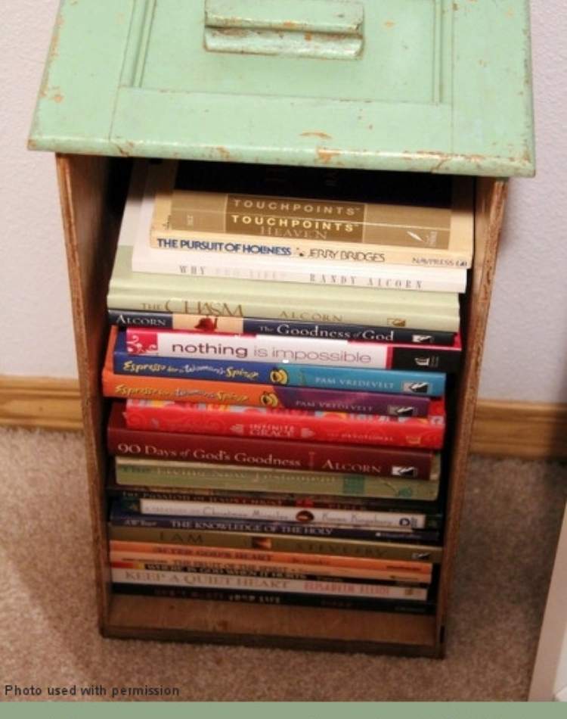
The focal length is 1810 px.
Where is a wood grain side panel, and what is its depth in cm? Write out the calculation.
Position in the image: (471, 367)
Opposite edges: (441, 639), (490, 178)
Apparent size = √((490 - 441)² + (639 - 178)²) = 464 px
Physical size ≈ 28.5 cm
Distance = focal length · physical size / apparent size = 1810 · 28.5 / 464 = 111.2 cm
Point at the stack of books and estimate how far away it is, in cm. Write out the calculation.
Position in the image: (283, 383)
Opposite edges: (265, 601), (305, 168)
Apparent size = √((305 - 265)² + (601 - 168)²) = 435 px
Physical size ≈ 27.5 cm
Distance = focal length · physical size / apparent size = 1810 · 27.5 / 435 = 114.4 cm
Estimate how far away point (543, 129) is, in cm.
122.5
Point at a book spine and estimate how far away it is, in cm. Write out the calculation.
Position in the image: (285, 309)
Opposite edges: (106, 297), (457, 322)
Apparent size = √((457 - 106)² + (322 - 297)²) = 352 px
Physical size ≈ 21.5 cm
Distance = focal length · physical size / apparent size = 1810 · 21.5 / 352 = 110.6 cm
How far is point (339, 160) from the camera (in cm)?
100.5
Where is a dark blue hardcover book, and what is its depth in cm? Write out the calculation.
Position in the image: (283, 375)
Opposite edges: (113, 361), (444, 388)
Apparent size = √((444 - 113)² + (388 - 361)²) = 332 px
Physical size ≈ 21.0 cm
Distance = focal length · physical size / apparent size = 1810 · 21.0 / 332 = 114.5 cm
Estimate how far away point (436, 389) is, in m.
1.148
